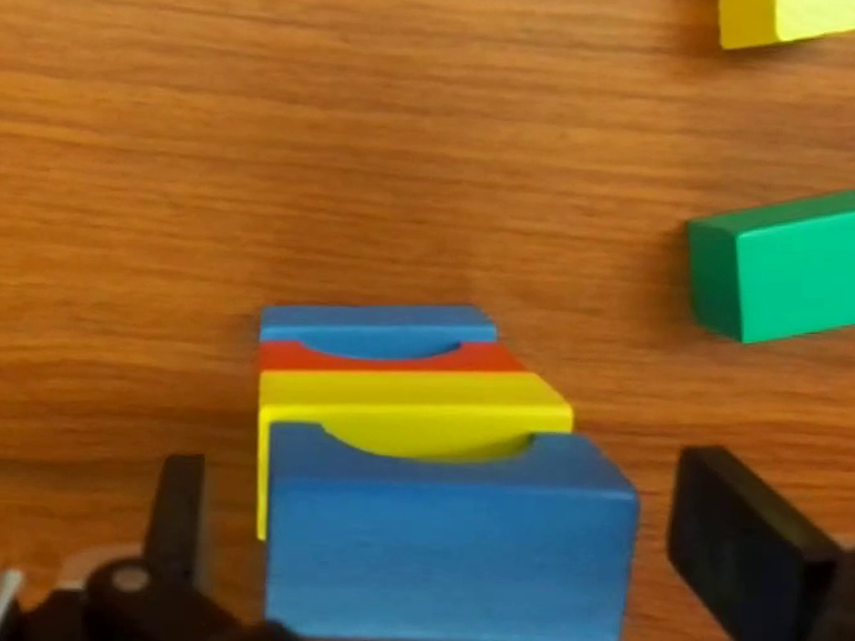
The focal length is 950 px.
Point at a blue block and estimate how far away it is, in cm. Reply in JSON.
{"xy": [422, 551], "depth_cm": 15.5}
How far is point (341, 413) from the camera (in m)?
0.180
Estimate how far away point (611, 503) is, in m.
0.151
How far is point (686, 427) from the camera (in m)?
0.274
